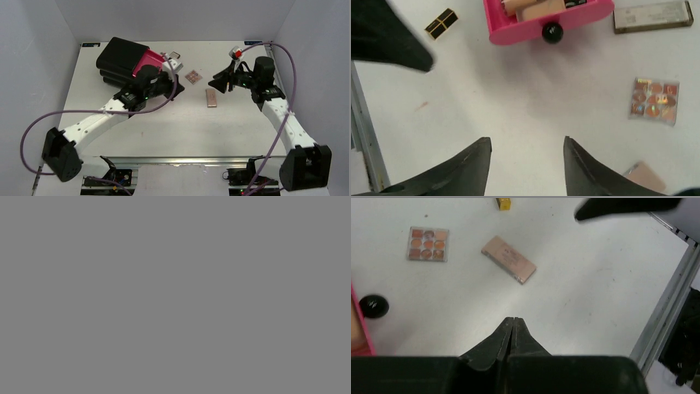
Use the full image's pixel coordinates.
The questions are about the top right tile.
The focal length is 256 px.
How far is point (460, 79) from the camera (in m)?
0.50
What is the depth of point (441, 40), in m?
0.56
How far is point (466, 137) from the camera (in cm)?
43.7
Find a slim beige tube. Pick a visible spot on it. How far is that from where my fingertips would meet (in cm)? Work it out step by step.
Where the fingertips would meet: pixel (526, 144), depth ~ 14.9 cm
Slim beige tube: pixel (541, 9), depth ~ 34.9 cm
Forward = object depth - fingertip depth = 34.9 - 14.9 = 20.0 cm
Right of the fingertips ~ 1.2 cm
Down from the fingertips ~ -16.3 cm
Distance = sqrt(forward**2 + right**2 + down**2) = sqrt(20.0**2 + 1.2**2 + (-16.3)**2) = 25.8 cm
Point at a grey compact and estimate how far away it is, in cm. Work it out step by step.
Pixel: (653, 16)
Edge pixels: (613, 21), (691, 12)
Span in the image = sqrt((691 - 613)**2 + (21 - 12)**2) = 79 px
Physical span ~ 13.1 cm
Depth = focal length * physical span / span in the image = 256 * 13.1 / 79 = 42.5 cm
